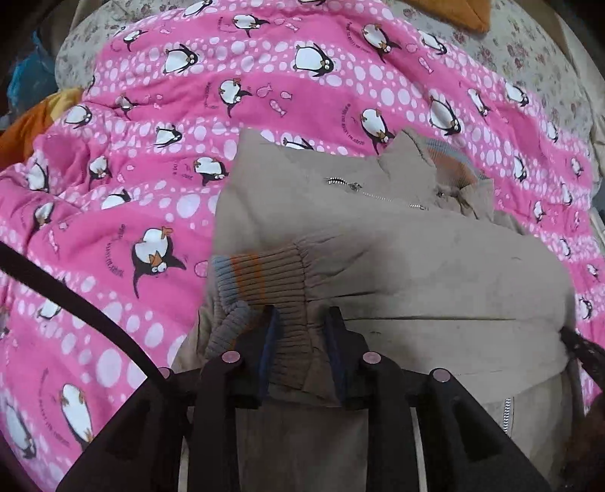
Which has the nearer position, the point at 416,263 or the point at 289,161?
the point at 416,263

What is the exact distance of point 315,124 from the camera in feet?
0.827

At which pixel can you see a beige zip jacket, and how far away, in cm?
[434, 280], 12.8 cm

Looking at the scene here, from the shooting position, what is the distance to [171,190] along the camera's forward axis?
18.7 cm

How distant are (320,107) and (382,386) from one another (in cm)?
28.2

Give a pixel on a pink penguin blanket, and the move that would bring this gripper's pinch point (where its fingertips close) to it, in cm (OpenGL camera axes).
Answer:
(287, 94), offset (-1.8, 22.3, -9.9)

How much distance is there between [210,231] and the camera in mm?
162

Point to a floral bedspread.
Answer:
(529, 49)

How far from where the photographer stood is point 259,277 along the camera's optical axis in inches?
4.78

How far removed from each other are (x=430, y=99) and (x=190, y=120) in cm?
31.5

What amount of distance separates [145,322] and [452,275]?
197 millimetres

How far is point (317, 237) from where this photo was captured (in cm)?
13.1

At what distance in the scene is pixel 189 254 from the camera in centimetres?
14.9

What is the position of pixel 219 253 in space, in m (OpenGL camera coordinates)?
(-0.049, 0.000, -0.131)

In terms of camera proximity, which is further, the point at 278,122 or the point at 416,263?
the point at 278,122

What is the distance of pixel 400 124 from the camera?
244 mm

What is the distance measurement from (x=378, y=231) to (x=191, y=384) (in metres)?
0.125

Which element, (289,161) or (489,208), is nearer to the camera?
(289,161)

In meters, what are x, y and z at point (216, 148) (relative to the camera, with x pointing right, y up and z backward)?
(-0.100, 0.123, -0.238)

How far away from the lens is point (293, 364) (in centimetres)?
10.4
